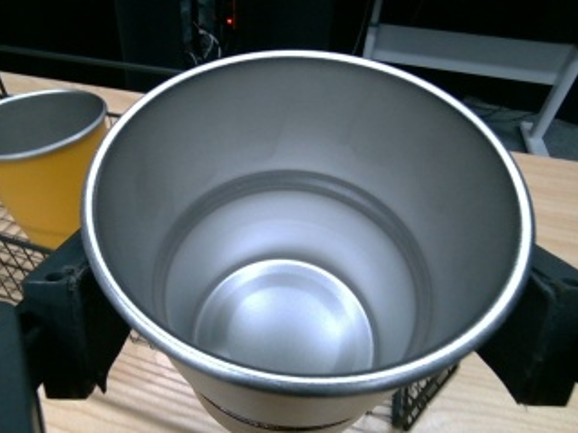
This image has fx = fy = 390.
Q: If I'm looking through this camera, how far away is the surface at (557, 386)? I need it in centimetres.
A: 7.5cm
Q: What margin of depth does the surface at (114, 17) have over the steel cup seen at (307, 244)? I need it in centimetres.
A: 119.2cm
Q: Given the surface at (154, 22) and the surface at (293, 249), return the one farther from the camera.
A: The surface at (154, 22)
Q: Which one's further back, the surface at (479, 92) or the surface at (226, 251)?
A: The surface at (479, 92)
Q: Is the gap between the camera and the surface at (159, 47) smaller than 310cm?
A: Yes
